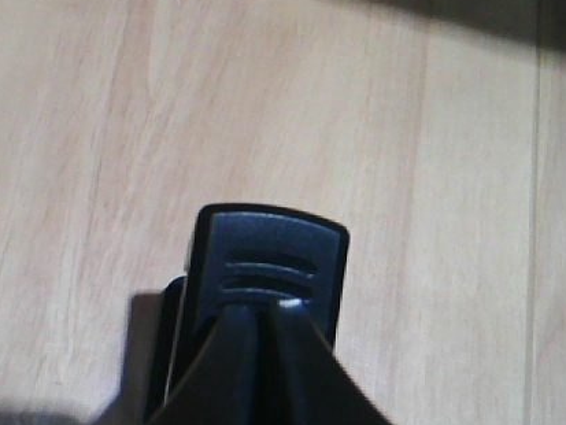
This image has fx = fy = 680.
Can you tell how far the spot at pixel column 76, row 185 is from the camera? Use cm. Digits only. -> 21.7
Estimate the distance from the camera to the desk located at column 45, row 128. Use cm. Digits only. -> 22.2
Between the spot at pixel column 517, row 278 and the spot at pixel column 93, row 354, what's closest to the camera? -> spot at pixel column 93, row 354
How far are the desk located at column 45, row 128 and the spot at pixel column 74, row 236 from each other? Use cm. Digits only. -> 3.9
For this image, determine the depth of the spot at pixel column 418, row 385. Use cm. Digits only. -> 21.9
